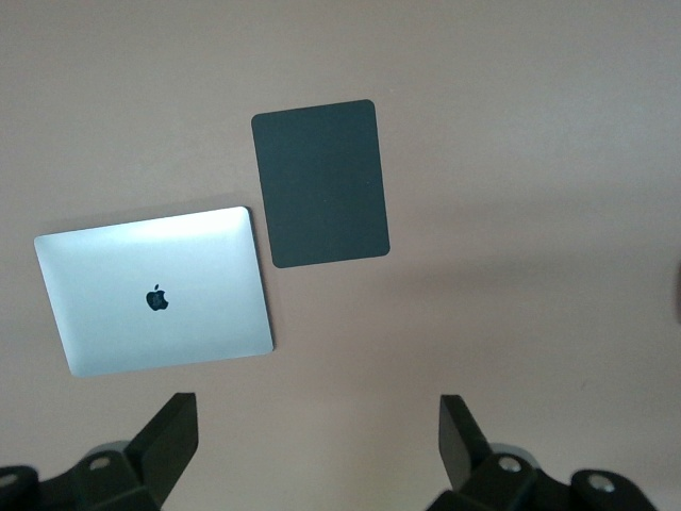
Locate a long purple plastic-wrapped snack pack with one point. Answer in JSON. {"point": null}
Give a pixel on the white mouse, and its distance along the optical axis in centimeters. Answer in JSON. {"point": null, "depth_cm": null}
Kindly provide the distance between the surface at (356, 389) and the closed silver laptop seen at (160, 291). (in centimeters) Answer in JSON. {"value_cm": 31.6}
